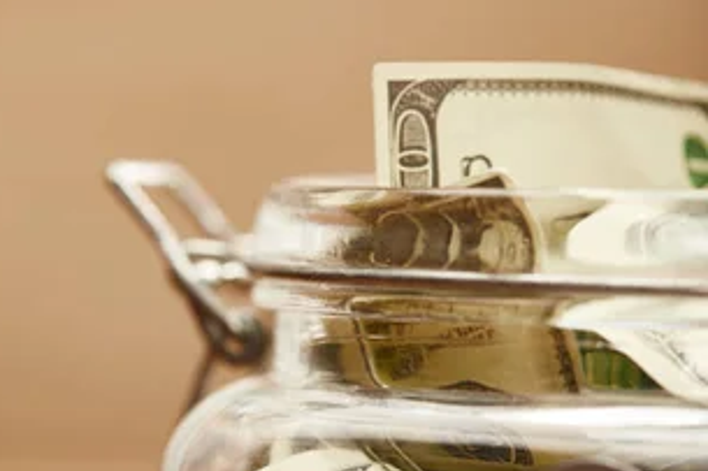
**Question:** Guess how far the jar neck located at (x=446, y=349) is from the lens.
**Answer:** The camera is 41.6 centimeters from the jar neck located at (x=446, y=349).

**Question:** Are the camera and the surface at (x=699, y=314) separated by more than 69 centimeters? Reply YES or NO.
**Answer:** NO

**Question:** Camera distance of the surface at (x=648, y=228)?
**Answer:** It's 40.2 centimeters away.

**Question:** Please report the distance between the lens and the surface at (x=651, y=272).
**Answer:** The surface at (x=651, y=272) sits about 40.1 centimeters away.

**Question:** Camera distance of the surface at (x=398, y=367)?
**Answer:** Roughly 42.0 centimeters.

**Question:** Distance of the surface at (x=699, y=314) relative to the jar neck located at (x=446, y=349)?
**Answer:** 3.4 centimeters or so.

